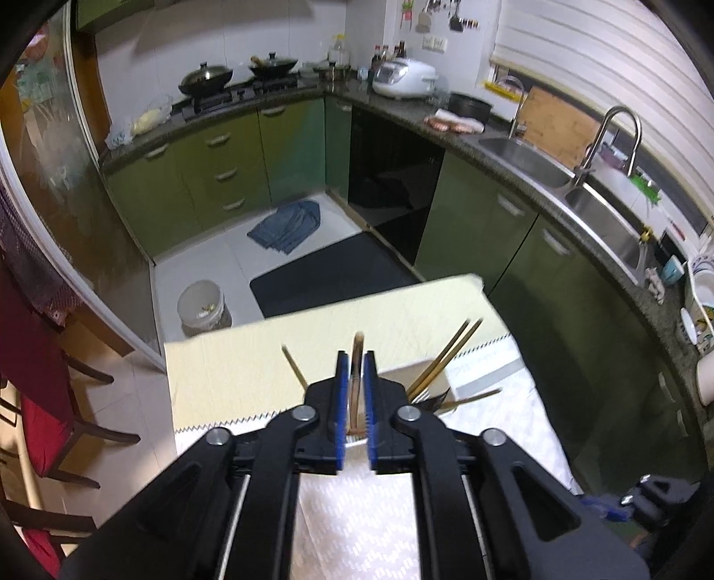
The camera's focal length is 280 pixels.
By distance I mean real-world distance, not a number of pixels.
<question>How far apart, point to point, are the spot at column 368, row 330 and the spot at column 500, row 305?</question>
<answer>It's about 28.5 in.</answer>
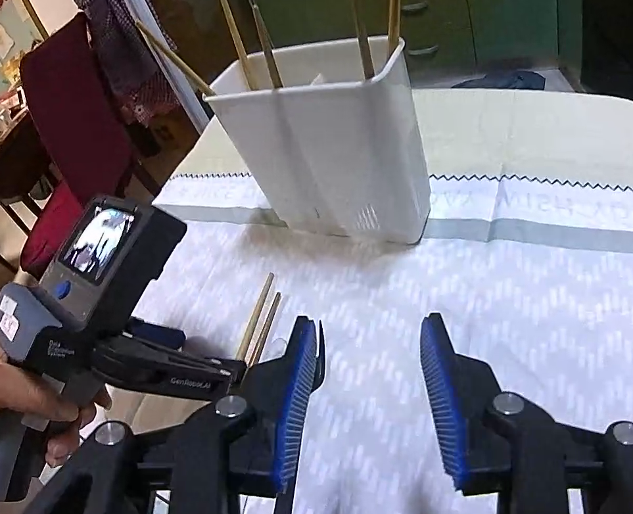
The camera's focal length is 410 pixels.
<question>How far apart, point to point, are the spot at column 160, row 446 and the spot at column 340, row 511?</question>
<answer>It's about 7.9 in.</answer>
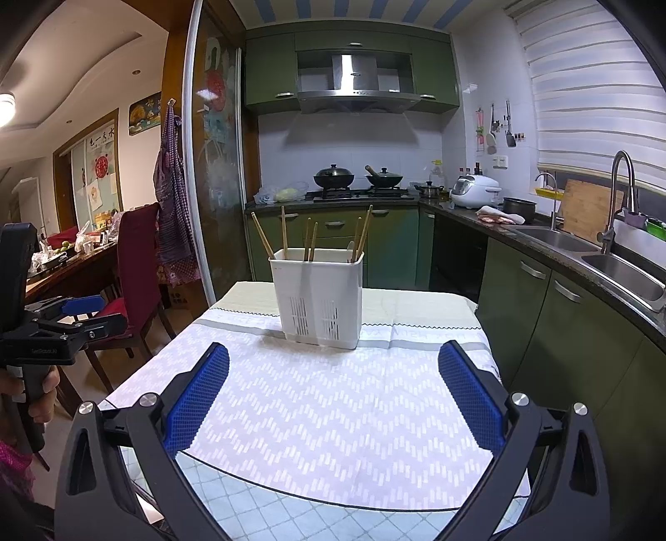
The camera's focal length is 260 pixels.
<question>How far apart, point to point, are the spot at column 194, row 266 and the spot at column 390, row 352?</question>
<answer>It's about 49.4 in.</answer>
